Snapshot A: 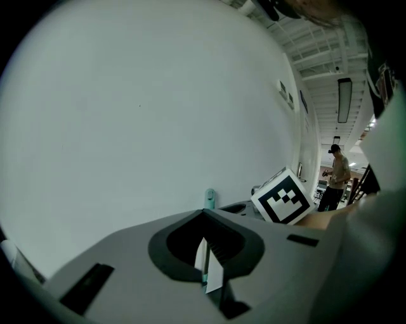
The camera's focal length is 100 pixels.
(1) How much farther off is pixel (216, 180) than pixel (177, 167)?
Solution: Compared with pixel (177, 167), pixel (216, 180) is farther from the lens by 4.3 centimeters.
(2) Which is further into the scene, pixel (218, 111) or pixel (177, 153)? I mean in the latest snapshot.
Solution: For pixel (218, 111) versus pixel (177, 153), the deeper object is pixel (218, 111).
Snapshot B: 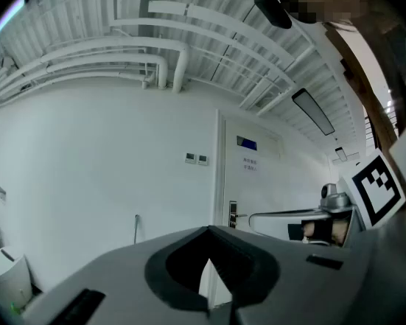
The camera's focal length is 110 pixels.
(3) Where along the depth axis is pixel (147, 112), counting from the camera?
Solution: From the viewpoint of this photo, pixel (147, 112) is 99.0 centimeters away.
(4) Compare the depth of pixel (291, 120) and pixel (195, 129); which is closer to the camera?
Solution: Between pixel (195, 129) and pixel (291, 120), the nearer to the camera turns out to be pixel (195, 129).
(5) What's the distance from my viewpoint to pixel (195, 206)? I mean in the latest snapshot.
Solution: The camera is separated from pixel (195, 206) by 88.6 centimeters.
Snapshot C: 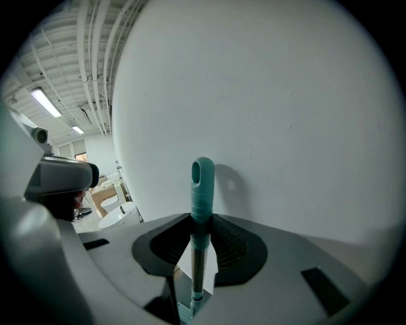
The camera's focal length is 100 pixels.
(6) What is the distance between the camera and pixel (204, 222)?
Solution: The distance between the lens and pixel (204, 222) is 9.6 centimeters.
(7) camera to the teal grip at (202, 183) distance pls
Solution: The teal grip at (202, 183) is at a depth of 9.4 centimeters.
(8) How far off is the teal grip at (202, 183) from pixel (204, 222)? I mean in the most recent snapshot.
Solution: The actual distance between pixel (204, 222) and the teal grip at (202, 183) is close to 4.5 centimeters.
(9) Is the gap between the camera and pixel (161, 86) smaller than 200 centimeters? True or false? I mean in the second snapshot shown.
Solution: true
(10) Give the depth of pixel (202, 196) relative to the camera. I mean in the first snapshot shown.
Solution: The distance from the camera to pixel (202, 196) comes out to 21.5 centimeters.
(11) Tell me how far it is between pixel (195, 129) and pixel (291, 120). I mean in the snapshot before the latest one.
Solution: The direct distance between pixel (195, 129) and pixel (291, 120) works out to 202.0 centimeters.
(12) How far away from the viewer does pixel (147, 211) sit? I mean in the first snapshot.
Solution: Measured from the camera, pixel (147, 211) is 16.5 centimeters away.
